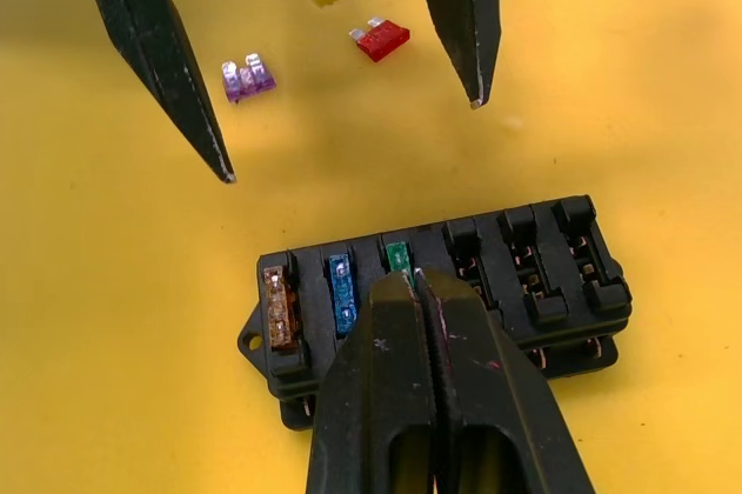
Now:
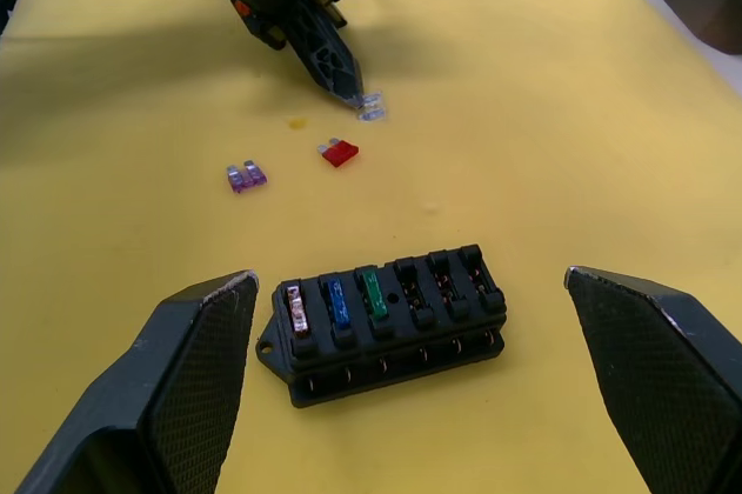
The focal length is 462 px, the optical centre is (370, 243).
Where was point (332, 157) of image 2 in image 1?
[371, 46]
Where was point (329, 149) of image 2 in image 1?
[368, 35]
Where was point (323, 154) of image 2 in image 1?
[359, 43]
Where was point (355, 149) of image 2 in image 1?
[405, 34]
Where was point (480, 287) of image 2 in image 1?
[587, 268]
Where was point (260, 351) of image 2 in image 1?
[245, 345]
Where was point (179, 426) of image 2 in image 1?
on the gripper
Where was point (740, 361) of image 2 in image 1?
on the gripper
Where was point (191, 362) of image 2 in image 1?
on the gripper
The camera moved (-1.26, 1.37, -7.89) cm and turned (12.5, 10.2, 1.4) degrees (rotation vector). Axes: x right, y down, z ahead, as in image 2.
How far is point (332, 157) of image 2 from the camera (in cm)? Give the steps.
Match in image 1: (371, 46)
Lens distortion: small
Without the rotation = (371, 46) rotated by (-12.5, -10.2, -1.4) degrees = (287, 156)
Disparity in x = 287 − 332 = -45 px
Pixels from centre = 287 − 370 = -83 px
Depth = (focal length × move right − pixels from centre × move ahead) ÷ disparity = (462 × (-1.26) − (-83) × (-7.89)) ÷ (-45) = (-582.12 − 654.87) ÷ (-45) = -1236.99 ÷ (-45) = 27.5 cm
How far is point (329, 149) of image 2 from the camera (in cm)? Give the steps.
Match in image 1: (368, 35)
Lens distortion: small
Without the rotation = (368, 35) rotated by (-12.5, -10.2, -1.4) degrees = (284, 146)
Disparity in x = 284 − 329 = -45 px
Pixels from centre = 284 − 370 = -86 px
Depth = (focal length × move right − pixels from centre × move ahead) ÷ disparity = (462 × (-1.26) − (-86) × (-7.89)) ÷ (-45) = (-582.12 − 678.54) ÷ (-45) = -1260.66 ÷ (-45) = 28.0 cm
